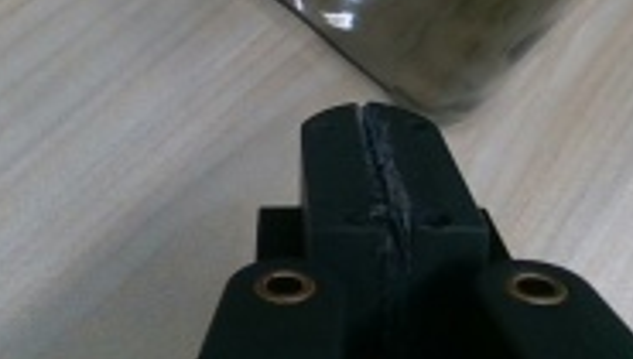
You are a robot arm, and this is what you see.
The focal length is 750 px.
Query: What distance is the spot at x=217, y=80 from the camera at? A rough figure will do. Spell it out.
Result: Six inches.
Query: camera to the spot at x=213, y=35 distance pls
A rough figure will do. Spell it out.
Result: Six inches.
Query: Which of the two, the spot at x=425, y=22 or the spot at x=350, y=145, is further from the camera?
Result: The spot at x=425, y=22.
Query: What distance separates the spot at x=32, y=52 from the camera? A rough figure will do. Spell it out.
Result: Six inches.
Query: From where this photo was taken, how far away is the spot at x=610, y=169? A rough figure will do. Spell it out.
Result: Six inches.
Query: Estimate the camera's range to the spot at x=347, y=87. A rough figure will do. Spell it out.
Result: Six inches.
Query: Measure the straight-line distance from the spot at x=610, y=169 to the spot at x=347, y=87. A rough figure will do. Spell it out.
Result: Two inches.
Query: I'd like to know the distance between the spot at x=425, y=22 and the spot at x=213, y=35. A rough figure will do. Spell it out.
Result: Two inches.
